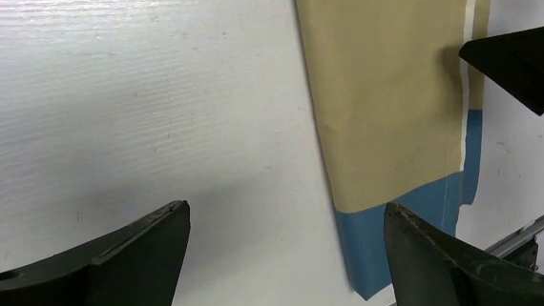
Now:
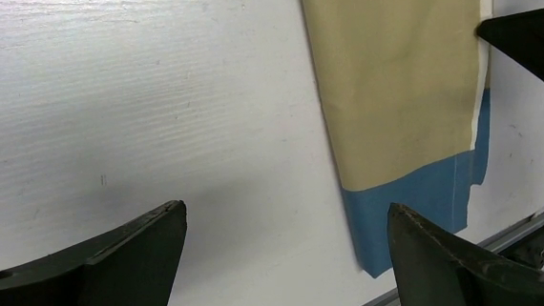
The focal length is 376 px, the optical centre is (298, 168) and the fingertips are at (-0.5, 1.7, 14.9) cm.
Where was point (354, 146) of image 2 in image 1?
[348, 168]
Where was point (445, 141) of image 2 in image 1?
[436, 163]
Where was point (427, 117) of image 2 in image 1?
[418, 139]
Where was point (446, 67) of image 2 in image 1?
[437, 89]
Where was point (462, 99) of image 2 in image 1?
[452, 120]
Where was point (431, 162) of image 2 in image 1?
[423, 184]
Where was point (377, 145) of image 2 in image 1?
[371, 167]
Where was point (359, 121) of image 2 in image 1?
[355, 142]
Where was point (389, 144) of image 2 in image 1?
[383, 166]
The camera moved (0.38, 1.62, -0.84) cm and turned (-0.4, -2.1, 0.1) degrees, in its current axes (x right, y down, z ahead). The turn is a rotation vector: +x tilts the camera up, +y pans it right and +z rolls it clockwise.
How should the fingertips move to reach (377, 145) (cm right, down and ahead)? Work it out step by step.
In image 1: (371, 167)
Lens distortion: small
Corrected for the turn = (371, 167) rotated by (0.4, 2.1, -0.1) degrees = (385, 164)
Shift in y = 164 - 145 = 19 px
Pixels from centre = 164 - 168 = -4 px
Depth = (focal length * move down - pixels from centre * move ahead) / shift = (376 * 1.62 - (-4) * (-0.84)) / 19 = (609.12 - 3.36) / 19 = 605.76 / 19 = 31.9 cm
Right of the camera = (x - centre x) * depth / focal length = (377 - 298) * 31.9 / 376 = 6.7 cm
Down from the camera = (y - centre y) * depth / focal length = (145 - 168) * 31.9 / 376 = -2.0 cm
Offset = (right, down, depth) - fingertips = (6.7, -2.0, 31.9) - (-0.5, 1.7, 14.9) = (7.2, -3.7, 17.0) cm
Is that point where the fingertips would close? no
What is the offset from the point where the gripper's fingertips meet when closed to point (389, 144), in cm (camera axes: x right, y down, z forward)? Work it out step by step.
In image 1: (383, 166)
Lens distortion: small
Corrected for the turn = (383, 166) rotated by (0.4, 2.1, -0.1) degrees = (398, 163)
Shift in y = 163 - 144 = 19 px
Pixels from centre = 163 - 168 = -5 px
Depth = (focal length * move down - pixels from centre * move ahead) / shift = (376 * 1.62 - (-5) * (-0.84)) / 19 = (609.12 - 4.2) / 19 = 604.92 / 19 = 31.8 cm
Right of the camera = (x - centre x) * depth / focal length = (389 - 298) * 31.8 / 376 = 7.7 cm
Down from the camera = (y - centre y) * depth / focal length = (144 - 168) * 31.8 / 376 = -2.0 cm
Offset = (right, down, depth) - fingertips = (7.7, -2.0, 31.8) - (-0.5, 1.7, 14.9) = (8.2, -3.7, 16.9) cm
Is that point where the fingertips would close? no
